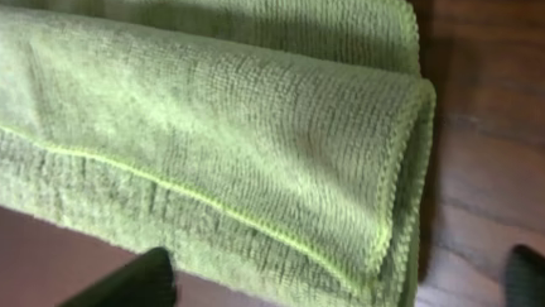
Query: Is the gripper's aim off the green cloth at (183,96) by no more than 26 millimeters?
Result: nope
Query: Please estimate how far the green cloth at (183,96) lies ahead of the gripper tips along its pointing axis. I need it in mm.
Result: 54 millimeters
